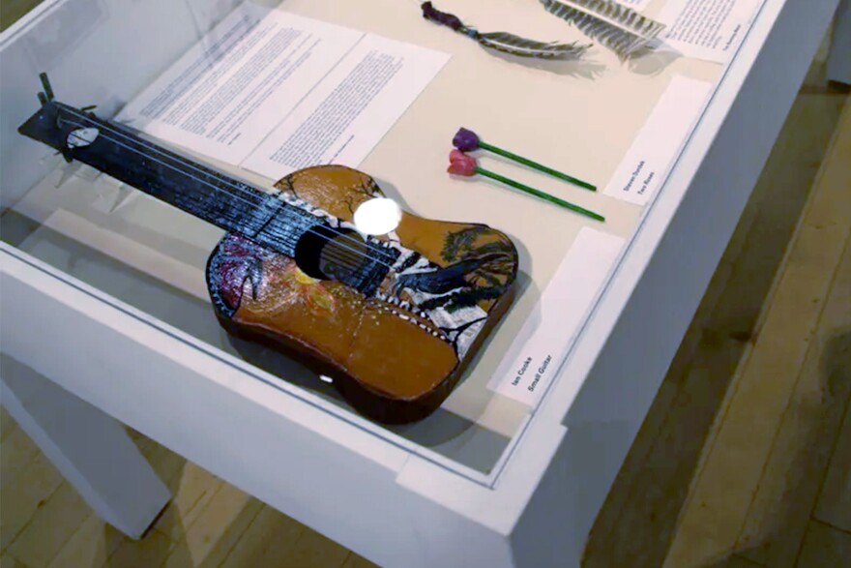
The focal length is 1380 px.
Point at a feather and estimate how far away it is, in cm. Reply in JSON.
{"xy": [530, 46], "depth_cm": 176.0}
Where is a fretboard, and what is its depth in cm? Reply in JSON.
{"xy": [172, 177], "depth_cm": 154.8}
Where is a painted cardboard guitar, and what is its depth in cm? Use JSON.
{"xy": [321, 265], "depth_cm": 146.2}
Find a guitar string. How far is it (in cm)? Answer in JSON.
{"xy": [227, 182], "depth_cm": 154.7}
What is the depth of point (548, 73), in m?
1.743
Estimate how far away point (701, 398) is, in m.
2.102
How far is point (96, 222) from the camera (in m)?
1.613
